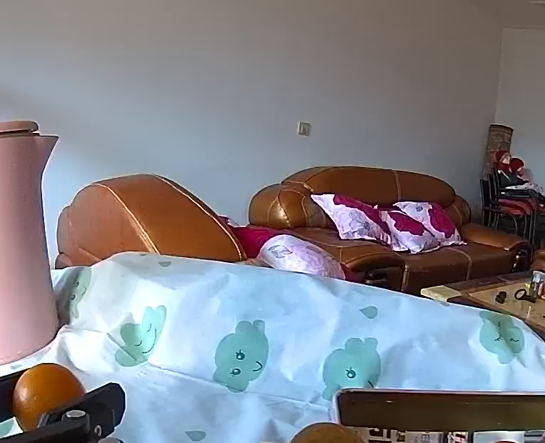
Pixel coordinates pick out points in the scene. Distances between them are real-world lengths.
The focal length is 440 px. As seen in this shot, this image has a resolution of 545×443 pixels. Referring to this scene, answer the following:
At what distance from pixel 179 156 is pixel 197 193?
26.1cm

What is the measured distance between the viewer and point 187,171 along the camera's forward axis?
8.550ft

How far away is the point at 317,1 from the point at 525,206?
2.507 m

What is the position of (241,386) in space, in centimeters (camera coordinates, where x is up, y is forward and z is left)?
(-12.5, 32.0, 2.5)

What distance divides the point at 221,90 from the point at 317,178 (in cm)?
85.0

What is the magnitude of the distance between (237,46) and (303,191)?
3.417 feet

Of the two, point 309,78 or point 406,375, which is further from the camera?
point 309,78

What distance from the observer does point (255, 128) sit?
2.818m

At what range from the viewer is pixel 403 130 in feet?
11.682

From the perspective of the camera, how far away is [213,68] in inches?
101.69

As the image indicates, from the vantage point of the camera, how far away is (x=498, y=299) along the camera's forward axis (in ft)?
5.271

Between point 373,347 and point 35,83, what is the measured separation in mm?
2338

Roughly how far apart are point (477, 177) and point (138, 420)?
4.597 metres

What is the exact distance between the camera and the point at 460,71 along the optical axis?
3891mm

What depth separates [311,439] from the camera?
3.98 inches

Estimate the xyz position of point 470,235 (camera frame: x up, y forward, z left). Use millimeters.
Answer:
(-54, 3310, -1581)

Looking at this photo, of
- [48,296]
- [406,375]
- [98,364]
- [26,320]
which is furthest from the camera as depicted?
[48,296]

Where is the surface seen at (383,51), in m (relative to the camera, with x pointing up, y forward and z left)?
(1.421, 3.314, -0.828)

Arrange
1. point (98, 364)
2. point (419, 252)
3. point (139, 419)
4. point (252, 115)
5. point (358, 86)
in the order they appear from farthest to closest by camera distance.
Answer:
point (358, 86) → point (252, 115) → point (419, 252) → point (98, 364) → point (139, 419)

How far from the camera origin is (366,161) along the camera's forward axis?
337.6 cm

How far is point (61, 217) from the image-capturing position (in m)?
1.903

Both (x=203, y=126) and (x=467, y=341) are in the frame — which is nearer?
(x=467, y=341)

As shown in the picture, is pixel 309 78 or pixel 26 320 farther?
pixel 309 78
